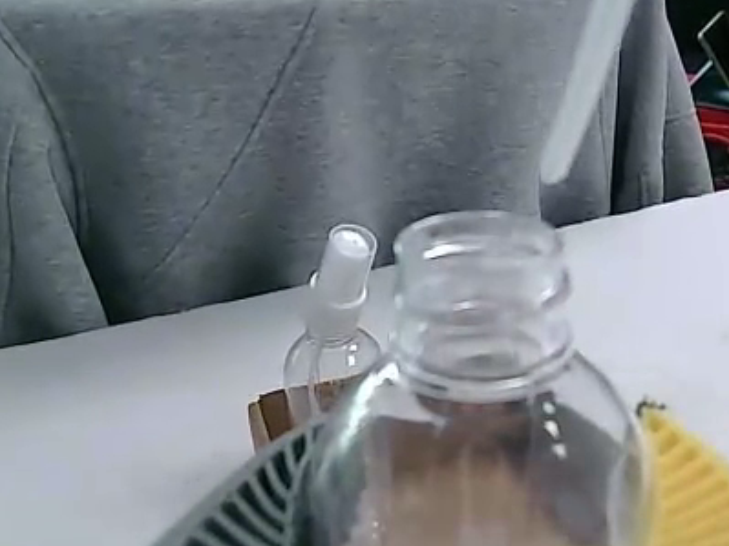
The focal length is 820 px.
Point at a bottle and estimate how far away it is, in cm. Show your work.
Pixel: (486, 539)
Opposite edges: (313, 452), (645, 452)
Apparent span = 645 - 313 = 332 px
Real span: about 4.3 cm
Depth = focal length * real span / apparent span = 820 * 4.3 / 332 = 10.6 cm
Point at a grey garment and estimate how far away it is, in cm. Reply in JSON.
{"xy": [130, 154], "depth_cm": 52.9}
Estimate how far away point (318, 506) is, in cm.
10.3
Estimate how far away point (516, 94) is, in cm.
58.2
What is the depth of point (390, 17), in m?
0.525
